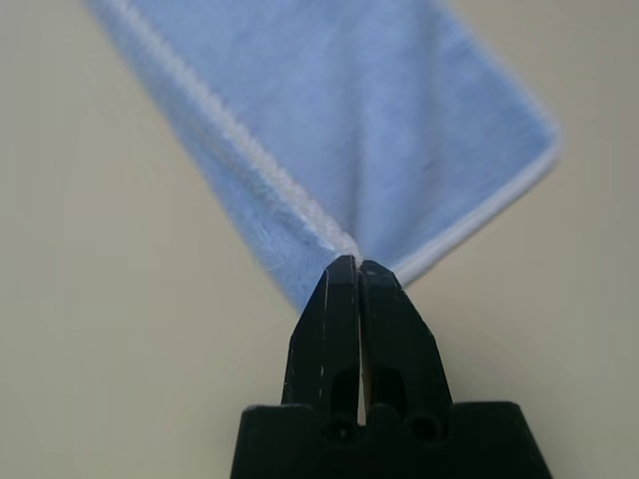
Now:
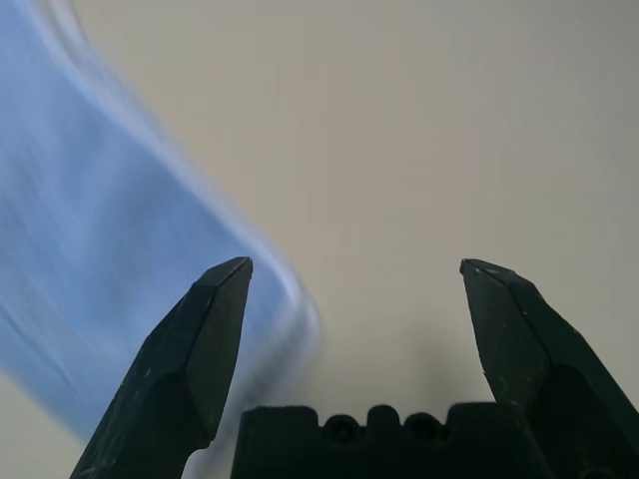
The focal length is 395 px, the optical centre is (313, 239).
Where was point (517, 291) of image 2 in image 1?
on the gripper
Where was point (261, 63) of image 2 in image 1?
out of view
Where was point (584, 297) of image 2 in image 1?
out of view
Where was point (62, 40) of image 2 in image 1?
out of view
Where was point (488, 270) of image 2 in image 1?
on the gripper
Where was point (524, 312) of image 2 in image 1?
on the gripper
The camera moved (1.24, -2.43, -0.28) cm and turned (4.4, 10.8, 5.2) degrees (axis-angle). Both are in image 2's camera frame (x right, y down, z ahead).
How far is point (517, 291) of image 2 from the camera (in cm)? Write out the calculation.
In image 1: it moves with the camera, so can't triangulate
Depth by eye ≈ 9.4 cm
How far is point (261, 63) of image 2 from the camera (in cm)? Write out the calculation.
In image 1: out of view, so can't triangulate
Depth by eye ≈ 27.7 cm
